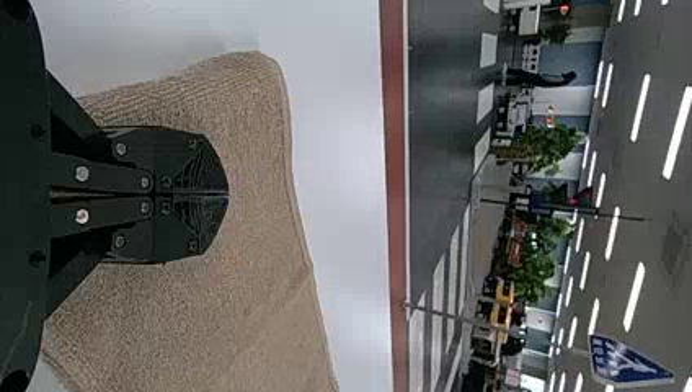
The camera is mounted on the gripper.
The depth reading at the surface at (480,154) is 6.92m.
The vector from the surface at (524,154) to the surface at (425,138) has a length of 5.44m.
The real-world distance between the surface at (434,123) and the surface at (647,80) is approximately 5.24m.
